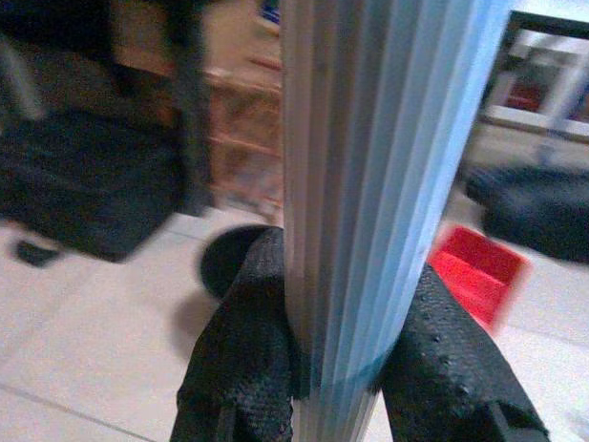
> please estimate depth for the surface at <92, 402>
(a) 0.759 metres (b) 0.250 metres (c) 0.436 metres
a
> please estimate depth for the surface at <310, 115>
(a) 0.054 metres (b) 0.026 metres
a
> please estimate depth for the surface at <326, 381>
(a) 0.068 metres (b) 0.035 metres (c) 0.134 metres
a
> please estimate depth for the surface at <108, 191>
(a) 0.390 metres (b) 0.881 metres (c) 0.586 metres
b
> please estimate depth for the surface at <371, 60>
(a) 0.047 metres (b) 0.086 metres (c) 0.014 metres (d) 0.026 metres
a
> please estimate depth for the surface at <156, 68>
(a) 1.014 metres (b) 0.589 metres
a
